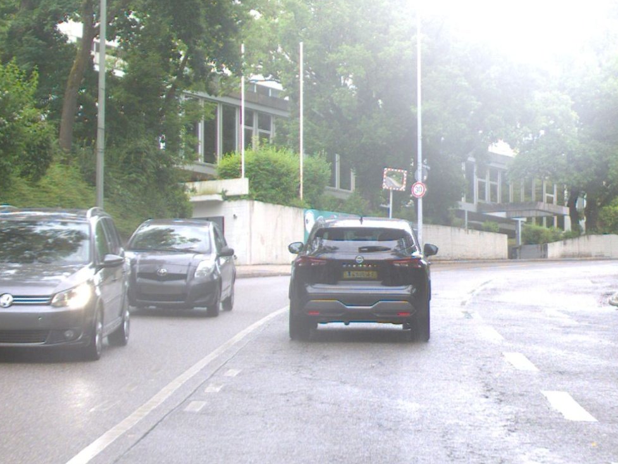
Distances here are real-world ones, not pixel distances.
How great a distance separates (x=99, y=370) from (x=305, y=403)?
3.89 m

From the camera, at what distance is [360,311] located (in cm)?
2693

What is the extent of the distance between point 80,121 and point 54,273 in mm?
31574

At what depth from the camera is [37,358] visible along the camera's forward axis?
2258 centimetres

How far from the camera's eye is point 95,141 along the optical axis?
5914 cm

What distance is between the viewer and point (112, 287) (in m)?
23.6

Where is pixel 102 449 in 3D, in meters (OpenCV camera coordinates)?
(-1.32, 1.38, 13.90)

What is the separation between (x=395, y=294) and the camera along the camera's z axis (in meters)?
26.9

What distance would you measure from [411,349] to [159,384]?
6256 mm

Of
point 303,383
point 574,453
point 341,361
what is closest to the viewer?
point 574,453

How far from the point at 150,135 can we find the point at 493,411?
43.7 meters

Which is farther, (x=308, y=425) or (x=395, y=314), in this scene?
(x=395, y=314)

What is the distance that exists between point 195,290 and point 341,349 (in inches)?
380

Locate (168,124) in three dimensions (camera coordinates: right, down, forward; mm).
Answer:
(-4231, -3221, 65561)

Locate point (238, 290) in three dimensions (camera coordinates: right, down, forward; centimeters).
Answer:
(-112, 91, 3425)

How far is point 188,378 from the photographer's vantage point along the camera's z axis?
19936 mm

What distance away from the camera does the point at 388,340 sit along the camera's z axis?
26780 mm

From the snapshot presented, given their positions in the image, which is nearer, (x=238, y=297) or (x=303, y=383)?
(x=303, y=383)

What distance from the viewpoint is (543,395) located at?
18423 millimetres

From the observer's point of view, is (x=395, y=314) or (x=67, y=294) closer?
(x=67, y=294)

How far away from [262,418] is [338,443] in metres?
1.67

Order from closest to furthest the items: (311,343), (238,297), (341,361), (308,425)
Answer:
(308,425)
(341,361)
(311,343)
(238,297)

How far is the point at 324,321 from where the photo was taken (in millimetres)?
27288
